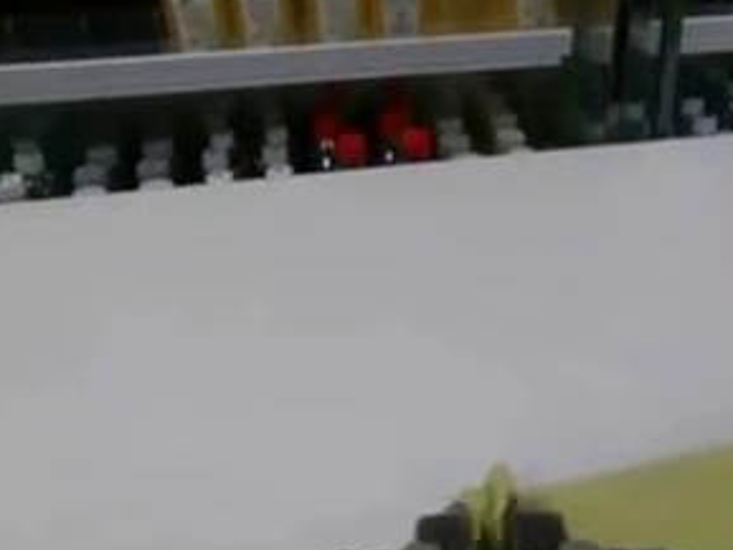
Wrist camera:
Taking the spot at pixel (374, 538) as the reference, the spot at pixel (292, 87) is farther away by 855 millimeters.
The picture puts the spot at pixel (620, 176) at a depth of 423 millimeters.
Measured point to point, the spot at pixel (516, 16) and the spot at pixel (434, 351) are 709 millimeters apart.
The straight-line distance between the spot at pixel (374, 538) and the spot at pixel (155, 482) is 70 millimeters.
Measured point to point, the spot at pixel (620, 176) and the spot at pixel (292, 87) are 720 millimeters apart.
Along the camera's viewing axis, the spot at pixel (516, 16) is 924 millimeters out.
